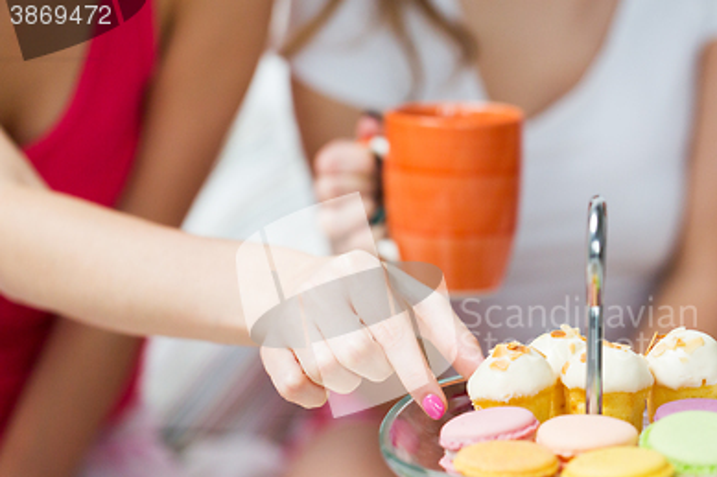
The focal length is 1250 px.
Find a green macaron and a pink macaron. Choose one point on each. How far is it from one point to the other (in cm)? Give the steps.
Green macaron: pixel (701, 444), depth: about 52.3 cm
Pink macaron: pixel (485, 430), depth: about 55.1 cm
Gap across the image: about 9.0 cm
Depth gap = 55.1 - 52.3 = 2.8 cm
Distance = sqrt(gap across the image^2 + depth gap^2) = sqrt(9.0^2 + 2.8^2) = 9.4 cm
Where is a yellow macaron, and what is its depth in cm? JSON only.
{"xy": [618, 468], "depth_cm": 50.3}
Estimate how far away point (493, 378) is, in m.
0.585
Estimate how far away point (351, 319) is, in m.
0.604
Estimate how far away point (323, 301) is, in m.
0.612
